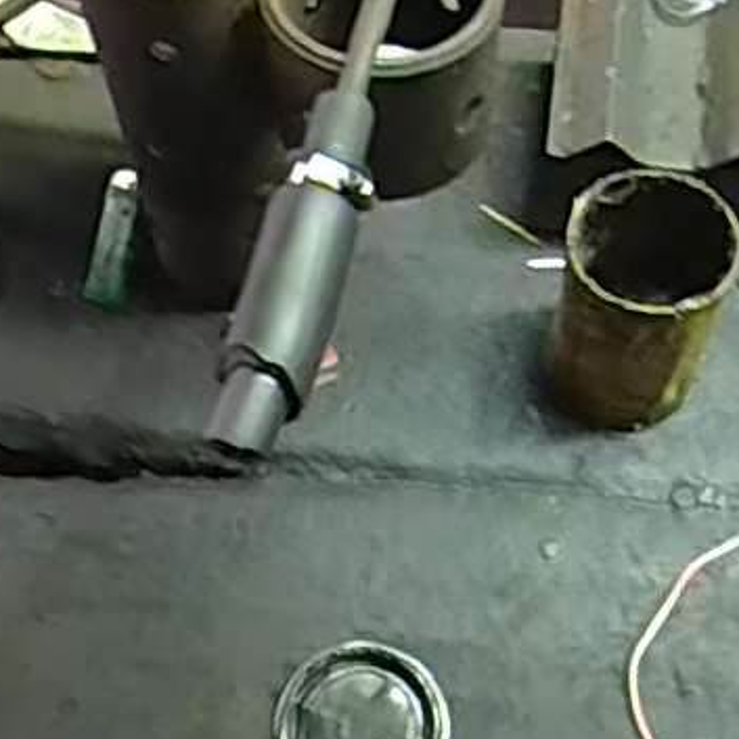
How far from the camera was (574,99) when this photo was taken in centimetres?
59.7

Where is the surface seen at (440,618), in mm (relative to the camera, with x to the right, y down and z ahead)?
(33, 116, 568)

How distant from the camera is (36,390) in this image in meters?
0.631

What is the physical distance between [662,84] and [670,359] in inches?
6.00

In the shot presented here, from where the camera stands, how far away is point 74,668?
0.576m

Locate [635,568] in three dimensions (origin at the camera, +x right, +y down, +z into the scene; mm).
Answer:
(126, 94, 570)

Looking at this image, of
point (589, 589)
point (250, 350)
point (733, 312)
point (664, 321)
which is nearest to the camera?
point (250, 350)

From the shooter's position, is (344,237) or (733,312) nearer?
(344,237)

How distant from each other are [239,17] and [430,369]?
23.2 cm

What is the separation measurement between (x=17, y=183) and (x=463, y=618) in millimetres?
344

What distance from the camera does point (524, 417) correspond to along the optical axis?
0.608 metres

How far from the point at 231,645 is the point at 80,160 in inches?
11.32

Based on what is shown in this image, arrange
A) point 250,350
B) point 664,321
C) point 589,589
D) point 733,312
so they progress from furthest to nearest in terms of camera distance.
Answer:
point 733,312 → point 589,589 → point 664,321 → point 250,350

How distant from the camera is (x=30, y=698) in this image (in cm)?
57.0

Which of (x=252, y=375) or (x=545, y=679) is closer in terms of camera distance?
(x=252, y=375)

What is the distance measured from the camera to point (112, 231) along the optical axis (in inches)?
25.54

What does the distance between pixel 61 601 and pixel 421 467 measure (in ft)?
0.607

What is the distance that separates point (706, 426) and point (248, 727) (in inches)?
10.40

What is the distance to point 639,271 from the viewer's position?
597 mm

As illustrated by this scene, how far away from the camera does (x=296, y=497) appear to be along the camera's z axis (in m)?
0.603

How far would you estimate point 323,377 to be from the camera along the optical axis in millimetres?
622

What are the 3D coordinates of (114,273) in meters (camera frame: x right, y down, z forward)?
(-0.135, -0.051, 0.642)
